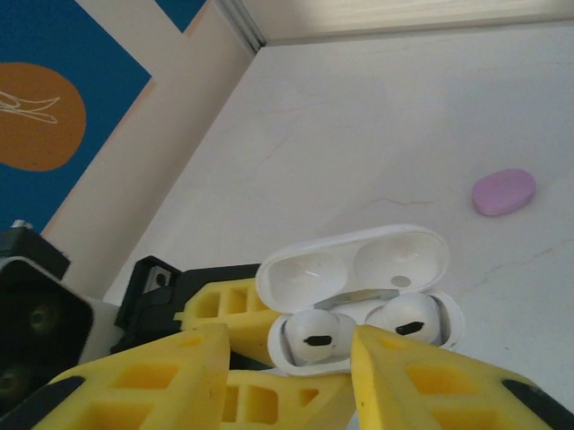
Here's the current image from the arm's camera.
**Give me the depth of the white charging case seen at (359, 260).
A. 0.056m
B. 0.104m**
B

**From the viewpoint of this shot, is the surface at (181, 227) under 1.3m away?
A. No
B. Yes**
B

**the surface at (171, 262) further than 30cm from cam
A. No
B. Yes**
B

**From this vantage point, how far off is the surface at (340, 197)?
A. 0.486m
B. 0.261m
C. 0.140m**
A

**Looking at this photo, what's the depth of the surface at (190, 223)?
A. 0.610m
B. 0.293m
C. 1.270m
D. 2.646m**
A

